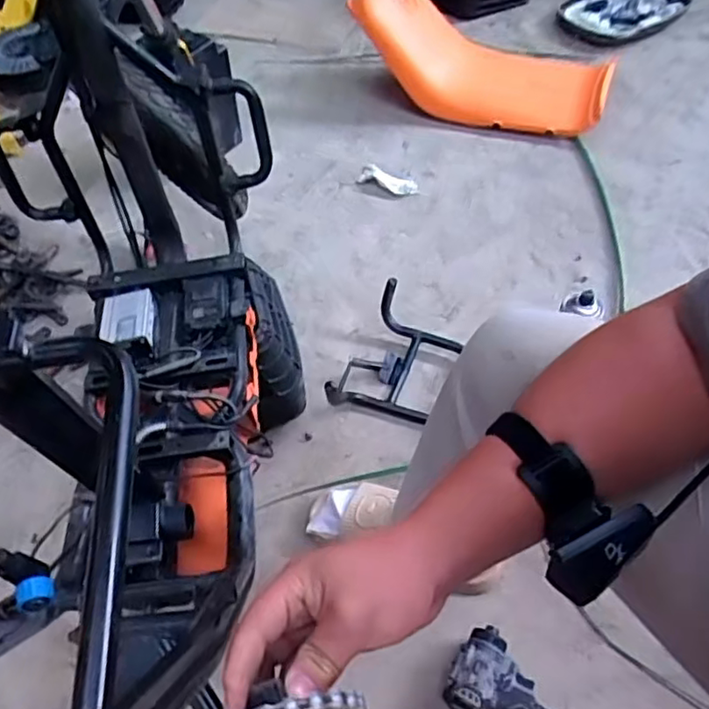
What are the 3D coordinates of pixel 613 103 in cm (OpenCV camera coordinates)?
(58.8, -57.2, 151.1)

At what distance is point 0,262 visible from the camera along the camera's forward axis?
4.092 ft

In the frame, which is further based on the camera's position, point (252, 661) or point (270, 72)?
point (270, 72)

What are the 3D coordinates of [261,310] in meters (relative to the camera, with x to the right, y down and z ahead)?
(-0.143, -0.066, 0.957)

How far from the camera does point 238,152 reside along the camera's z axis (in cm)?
147.5

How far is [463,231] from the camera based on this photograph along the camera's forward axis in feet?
4.278

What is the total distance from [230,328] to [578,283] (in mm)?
717

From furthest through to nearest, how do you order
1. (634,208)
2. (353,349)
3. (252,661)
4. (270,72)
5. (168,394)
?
(270,72) > (634,208) > (353,349) > (168,394) > (252,661)

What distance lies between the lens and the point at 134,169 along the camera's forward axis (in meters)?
0.823

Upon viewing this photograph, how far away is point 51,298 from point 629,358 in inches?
44.42

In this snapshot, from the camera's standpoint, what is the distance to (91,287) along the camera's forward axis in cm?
88.7

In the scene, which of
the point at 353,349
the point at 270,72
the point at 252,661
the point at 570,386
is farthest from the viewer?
the point at 270,72

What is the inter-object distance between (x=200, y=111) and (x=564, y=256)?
0.774 metres

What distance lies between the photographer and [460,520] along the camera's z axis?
0.382 m

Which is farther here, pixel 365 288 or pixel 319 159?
pixel 319 159

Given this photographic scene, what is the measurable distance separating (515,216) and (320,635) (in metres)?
1.118

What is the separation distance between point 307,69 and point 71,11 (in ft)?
3.456

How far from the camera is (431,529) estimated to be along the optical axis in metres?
0.378

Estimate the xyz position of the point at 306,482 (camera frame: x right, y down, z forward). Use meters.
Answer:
(-0.078, 0.207, 1.005)

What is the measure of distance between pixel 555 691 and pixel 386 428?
452 mm

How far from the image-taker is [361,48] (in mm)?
1589

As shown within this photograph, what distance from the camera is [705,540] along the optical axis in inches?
18.12

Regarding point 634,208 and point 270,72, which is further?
point 270,72
